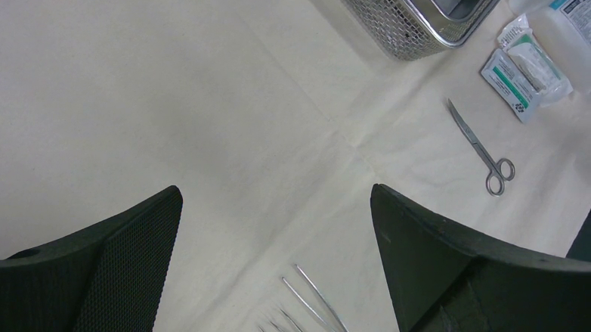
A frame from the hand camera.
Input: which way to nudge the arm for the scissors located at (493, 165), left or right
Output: right
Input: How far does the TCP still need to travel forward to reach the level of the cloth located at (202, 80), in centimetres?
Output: around 15.9 cm
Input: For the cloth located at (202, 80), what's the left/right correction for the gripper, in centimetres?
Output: 6.7 cm left
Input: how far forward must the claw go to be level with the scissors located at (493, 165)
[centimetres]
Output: around 16.1 cm
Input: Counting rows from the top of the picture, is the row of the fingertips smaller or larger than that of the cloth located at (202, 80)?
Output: larger
